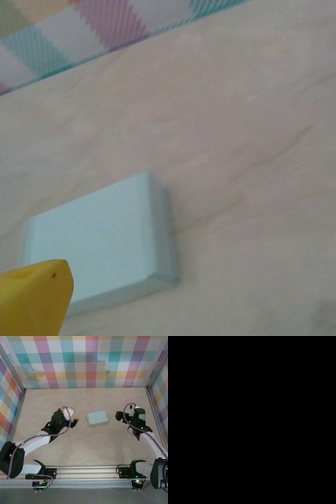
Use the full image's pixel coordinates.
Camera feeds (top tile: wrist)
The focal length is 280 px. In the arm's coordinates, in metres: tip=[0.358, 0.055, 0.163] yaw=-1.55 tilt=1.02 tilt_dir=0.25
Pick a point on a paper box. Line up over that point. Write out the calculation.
Paper box: at (96, 241)
Spot straight below the gripper: (276, 303)
Gap right in the image: about -0.151 m
Gap up in the image: about 0.054 m
Image right, in the arm's axes = (cos(yaw), sin(yaw)) = (cos(-1.55), sin(-1.55)) = (0.021, -1.000)
Image up, in the arm's axes = (-sin(yaw), cos(yaw)) = (1.000, 0.021)
Move = gap right * image right + gap up * image up = -0.151 * (0.021, -1.000) + 0.054 * (1.000, 0.021) = (0.051, 0.152) m
New position = tip + move = (0.358, 0.055) + (0.051, 0.152) = (0.409, 0.207) m
Length of the move = sqrt(0.051^2 + 0.152^2) = 0.160 m
Lined up to begin with (within 0.02 m)? 0.160 >= 0.02, so no
